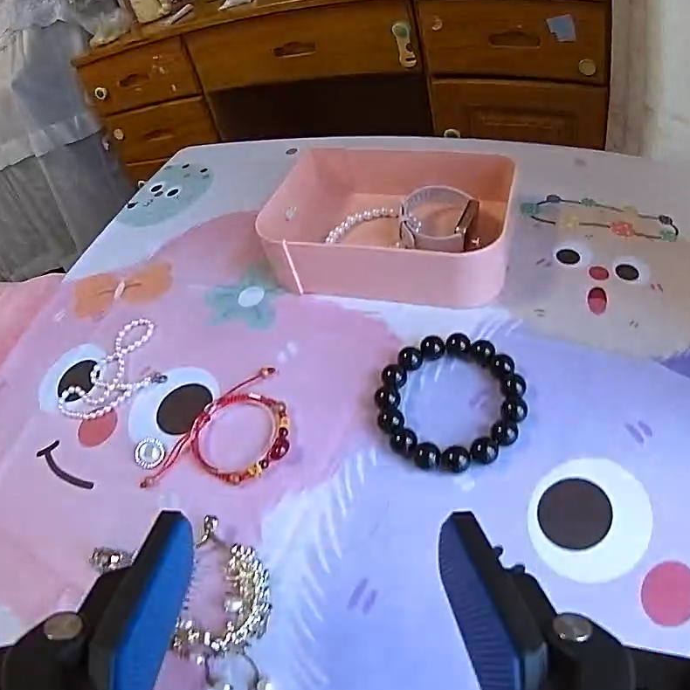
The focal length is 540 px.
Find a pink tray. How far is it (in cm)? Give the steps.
Position in the image: (330, 184)
Edges: (261, 210), (506, 233)
Apparent span = √((506 − 261)² + (233 − 210)²) = 246 px
Real span ≈ 18.4 cm
Distance = focal length × real span ÷ apparent span = 540 × 18.4 ÷ 246 = 40.4 cm
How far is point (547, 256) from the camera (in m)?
0.350
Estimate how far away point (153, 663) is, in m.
0.082
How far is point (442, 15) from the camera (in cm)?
73.7
